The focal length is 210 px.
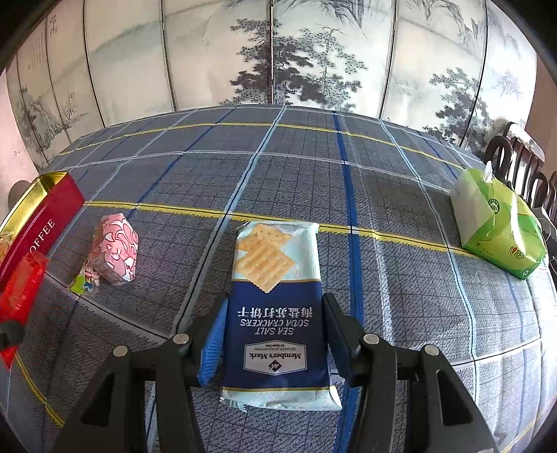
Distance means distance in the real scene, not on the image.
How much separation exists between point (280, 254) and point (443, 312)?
12.8cm

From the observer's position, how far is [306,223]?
147 mm

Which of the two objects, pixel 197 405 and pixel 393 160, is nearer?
pixel 197 405

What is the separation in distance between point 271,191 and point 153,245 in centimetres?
11.5

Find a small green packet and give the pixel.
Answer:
[83, 282]

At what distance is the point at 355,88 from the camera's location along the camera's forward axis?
2.254 feet

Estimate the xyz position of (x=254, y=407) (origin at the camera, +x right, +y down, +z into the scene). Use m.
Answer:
(-0.010, 0.086, 0.086)

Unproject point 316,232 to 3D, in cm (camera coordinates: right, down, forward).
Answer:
(2.9, -0.6, 14.7)

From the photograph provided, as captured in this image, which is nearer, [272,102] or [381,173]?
[381,173]

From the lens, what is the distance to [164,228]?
167mm

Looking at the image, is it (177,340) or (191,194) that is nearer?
(177,340)

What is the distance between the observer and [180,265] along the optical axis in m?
0.143

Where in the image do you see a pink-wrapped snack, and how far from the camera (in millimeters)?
(116, 249), 119 millimeters

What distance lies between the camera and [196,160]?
240mm

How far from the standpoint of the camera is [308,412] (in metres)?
0.084

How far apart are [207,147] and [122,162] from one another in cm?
14.9

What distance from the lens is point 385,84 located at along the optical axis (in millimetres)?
645

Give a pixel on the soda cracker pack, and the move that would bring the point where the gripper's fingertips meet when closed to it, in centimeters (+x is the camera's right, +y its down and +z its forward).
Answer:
(274, 313), offset (-0.1, 0.1, -2.4)

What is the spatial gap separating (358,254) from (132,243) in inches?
6.77

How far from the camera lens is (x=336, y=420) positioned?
80mm

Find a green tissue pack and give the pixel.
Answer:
[497, 229]
